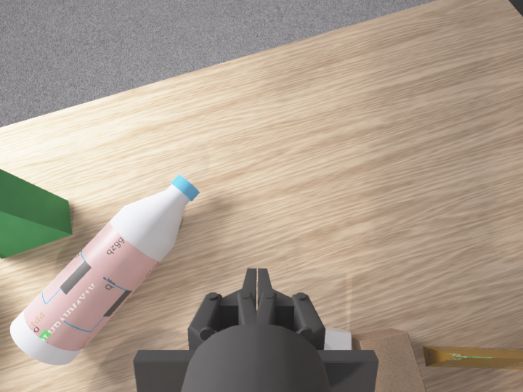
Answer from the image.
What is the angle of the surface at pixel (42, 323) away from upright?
82°.
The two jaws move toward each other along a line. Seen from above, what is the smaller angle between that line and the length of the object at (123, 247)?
51°.
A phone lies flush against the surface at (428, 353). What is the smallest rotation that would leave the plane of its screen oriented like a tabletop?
90°.
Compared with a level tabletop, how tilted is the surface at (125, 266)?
42°.
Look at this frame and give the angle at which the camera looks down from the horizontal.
70°.
